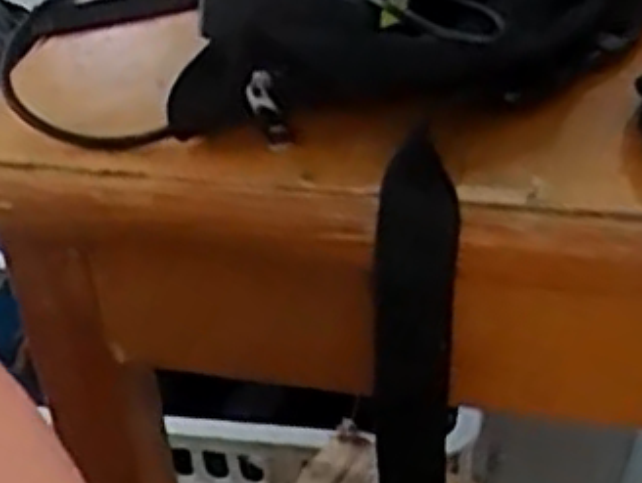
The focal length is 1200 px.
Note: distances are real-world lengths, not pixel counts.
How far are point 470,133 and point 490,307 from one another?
69mm

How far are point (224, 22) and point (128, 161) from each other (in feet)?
0.229

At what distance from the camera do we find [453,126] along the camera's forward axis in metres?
0.476

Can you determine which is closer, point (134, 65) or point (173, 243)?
point (173, 243)

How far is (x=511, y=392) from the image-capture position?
500 millimetres

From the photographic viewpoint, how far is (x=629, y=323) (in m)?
0.451

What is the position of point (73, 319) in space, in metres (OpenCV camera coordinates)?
(-0.115, 0.036, 0.549)

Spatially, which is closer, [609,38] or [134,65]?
[609,38]

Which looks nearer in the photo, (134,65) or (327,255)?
(327,255)

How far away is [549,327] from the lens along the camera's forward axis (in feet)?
1.508

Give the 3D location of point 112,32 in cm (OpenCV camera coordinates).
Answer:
(-10.1, -10.1, 58.0)

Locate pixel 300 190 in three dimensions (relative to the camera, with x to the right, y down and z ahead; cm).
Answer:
(-0.8, -1.9, 46.3)

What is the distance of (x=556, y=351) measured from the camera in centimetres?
47.0

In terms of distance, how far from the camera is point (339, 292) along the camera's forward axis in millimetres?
478

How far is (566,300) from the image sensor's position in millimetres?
442

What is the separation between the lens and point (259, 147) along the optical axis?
48.5 centimetres

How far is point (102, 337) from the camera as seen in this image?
1.820 feet

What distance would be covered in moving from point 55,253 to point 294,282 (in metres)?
0.112

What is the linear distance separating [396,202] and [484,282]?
45 millimetres

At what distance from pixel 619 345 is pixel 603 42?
5.04 inches

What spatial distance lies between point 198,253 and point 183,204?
26 mm
